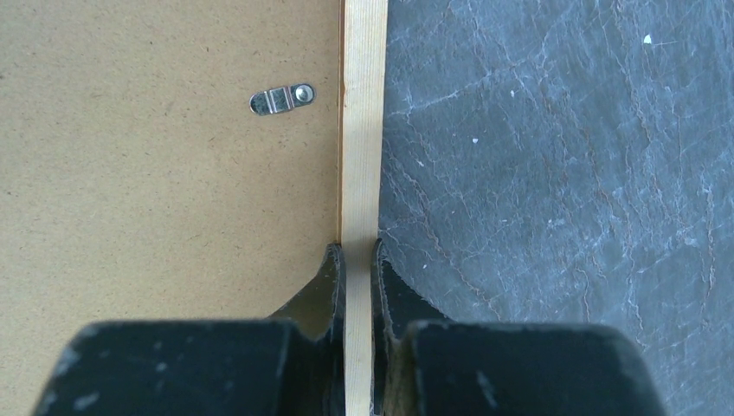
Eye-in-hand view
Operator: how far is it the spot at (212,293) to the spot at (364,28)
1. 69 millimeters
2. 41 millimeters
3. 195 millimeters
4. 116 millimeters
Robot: 4
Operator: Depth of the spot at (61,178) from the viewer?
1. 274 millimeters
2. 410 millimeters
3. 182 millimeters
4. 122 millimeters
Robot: 4
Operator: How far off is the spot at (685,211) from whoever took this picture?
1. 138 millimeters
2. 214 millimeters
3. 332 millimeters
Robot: 2
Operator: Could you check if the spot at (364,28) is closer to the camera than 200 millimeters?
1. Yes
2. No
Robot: 1
